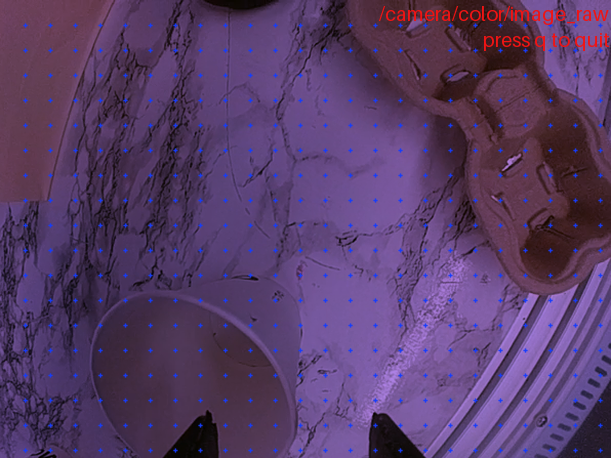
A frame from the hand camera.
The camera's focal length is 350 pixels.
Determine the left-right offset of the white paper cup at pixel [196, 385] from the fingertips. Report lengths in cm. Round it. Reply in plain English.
Approximately 5cm to the left.
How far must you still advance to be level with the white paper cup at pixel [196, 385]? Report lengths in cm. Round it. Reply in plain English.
7cm in the pointing direction.
